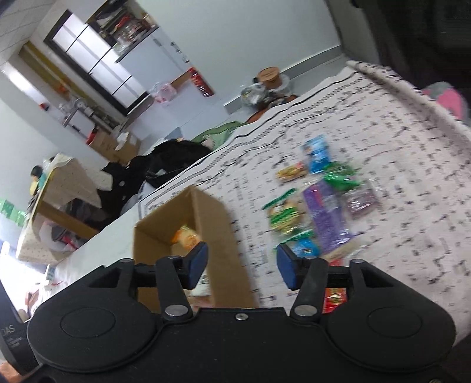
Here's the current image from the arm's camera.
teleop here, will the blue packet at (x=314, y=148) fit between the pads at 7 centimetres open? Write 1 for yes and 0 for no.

1

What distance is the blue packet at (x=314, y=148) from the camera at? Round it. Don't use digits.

thirty-two centimetres

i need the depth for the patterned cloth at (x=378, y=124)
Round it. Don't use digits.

thirty centimetres

